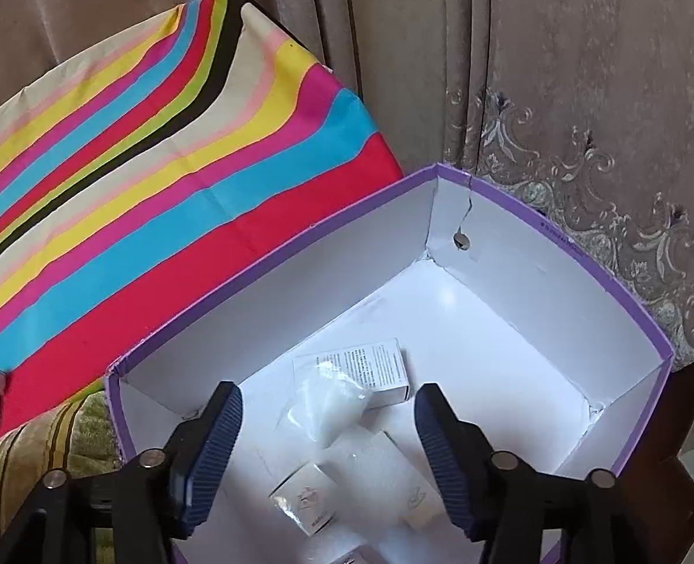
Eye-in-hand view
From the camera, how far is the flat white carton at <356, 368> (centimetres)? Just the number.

25.8

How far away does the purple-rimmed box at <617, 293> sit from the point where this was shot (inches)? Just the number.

7.5

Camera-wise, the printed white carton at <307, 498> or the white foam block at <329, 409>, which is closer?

printed white carton

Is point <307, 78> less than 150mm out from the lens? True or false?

false

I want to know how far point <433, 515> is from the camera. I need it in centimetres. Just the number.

20.3

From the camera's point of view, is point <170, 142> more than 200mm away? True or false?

true

